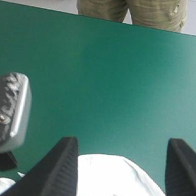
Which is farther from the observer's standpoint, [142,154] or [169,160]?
[142,154]

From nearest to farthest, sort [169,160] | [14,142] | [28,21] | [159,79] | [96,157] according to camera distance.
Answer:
[169,160] → [14,142] → [96,157] → [159,79] → [28,21]

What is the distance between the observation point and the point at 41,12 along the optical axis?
842 mm

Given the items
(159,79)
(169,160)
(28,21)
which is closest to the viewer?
(169,160)

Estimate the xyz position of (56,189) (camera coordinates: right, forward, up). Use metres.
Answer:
(-0.012, 0.091, -0.026)

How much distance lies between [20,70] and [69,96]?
0.139 metres

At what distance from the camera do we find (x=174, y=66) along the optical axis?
66.4 cm

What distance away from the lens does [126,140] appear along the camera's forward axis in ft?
1.765

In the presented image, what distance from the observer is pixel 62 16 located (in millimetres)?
829

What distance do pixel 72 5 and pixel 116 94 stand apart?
1997 millimetres

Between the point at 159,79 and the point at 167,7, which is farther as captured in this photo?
the point at 167,7

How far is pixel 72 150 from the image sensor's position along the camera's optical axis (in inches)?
4.32

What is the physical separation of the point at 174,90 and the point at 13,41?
40.0 cm

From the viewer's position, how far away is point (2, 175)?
0.506 meters

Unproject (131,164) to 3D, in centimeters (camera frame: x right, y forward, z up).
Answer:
(5.4, 50.1, -10.5)

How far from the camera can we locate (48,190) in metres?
0.084

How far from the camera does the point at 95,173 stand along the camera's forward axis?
495 millimetres

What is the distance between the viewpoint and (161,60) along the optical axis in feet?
2.230

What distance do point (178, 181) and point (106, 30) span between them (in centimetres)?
70.0

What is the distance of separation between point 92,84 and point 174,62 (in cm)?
19.2

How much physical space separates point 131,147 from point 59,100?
17.6 centimetres

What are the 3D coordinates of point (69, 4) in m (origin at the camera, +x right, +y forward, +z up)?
(-0.232, 2.469, 0.746)

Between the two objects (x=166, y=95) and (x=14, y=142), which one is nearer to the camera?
(x=14, y=142)
